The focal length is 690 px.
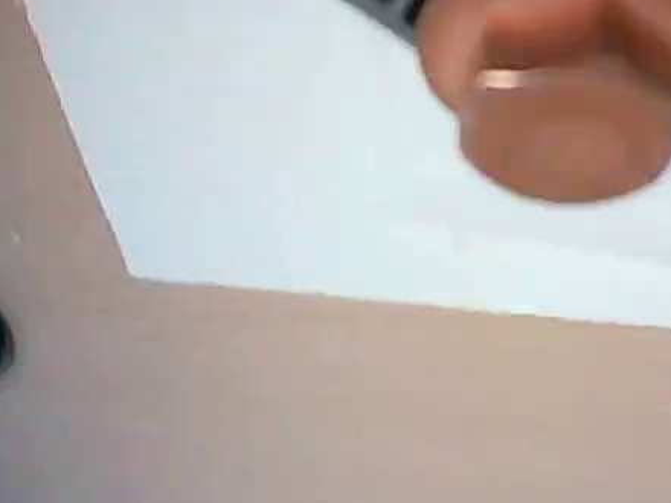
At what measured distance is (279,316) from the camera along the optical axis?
1.017 feet

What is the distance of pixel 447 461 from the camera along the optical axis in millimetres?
316

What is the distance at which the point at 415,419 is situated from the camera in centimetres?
31.3

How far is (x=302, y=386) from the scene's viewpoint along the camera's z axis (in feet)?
1.014

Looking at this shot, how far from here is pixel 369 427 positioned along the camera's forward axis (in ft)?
1.025

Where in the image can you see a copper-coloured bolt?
(572, 67)

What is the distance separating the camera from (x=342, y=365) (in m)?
0.310

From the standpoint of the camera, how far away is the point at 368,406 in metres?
0.312
